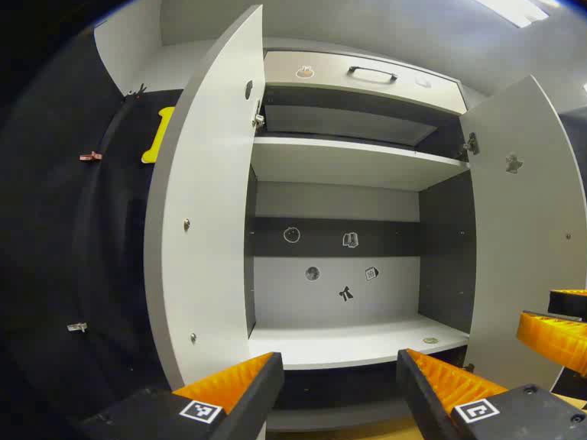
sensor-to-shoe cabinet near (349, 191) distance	0.70 metres.
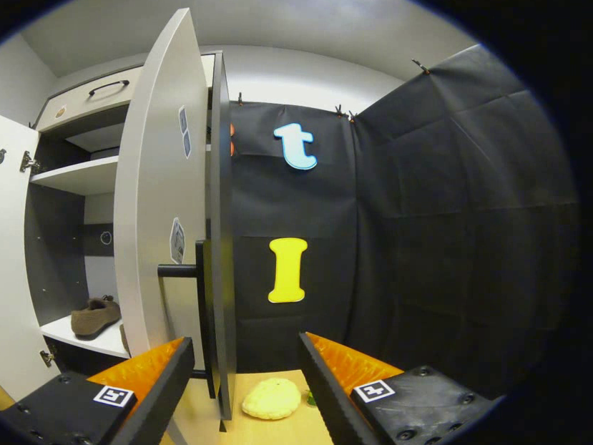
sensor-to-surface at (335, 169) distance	1.02 metres.
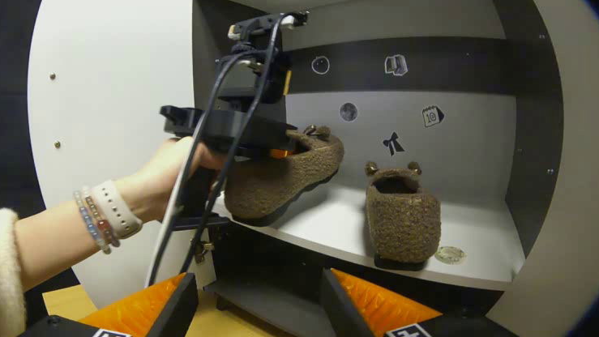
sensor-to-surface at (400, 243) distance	0.21 metres.
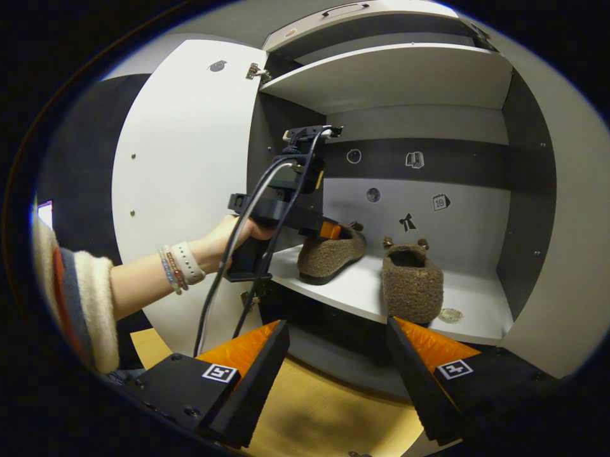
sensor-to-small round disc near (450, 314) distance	0.20 metres.
